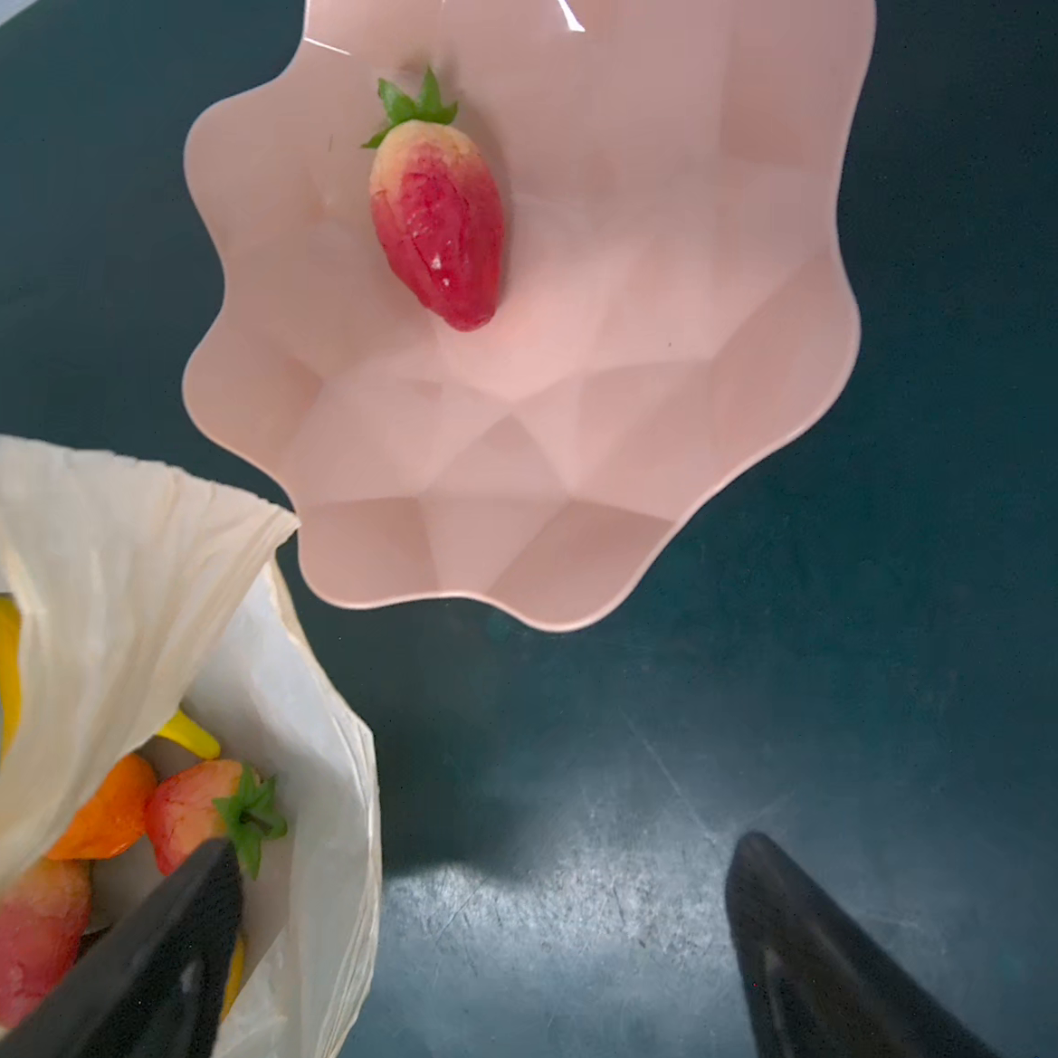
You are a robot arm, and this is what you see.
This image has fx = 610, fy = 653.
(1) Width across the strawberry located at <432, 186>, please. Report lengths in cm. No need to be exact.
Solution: 5 cm.
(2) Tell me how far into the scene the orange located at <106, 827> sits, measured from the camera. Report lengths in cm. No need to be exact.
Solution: 32 cm.
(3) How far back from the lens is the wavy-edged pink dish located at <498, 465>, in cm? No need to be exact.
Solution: 26 cm.
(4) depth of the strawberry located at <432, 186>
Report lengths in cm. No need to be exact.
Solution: 22 cm.
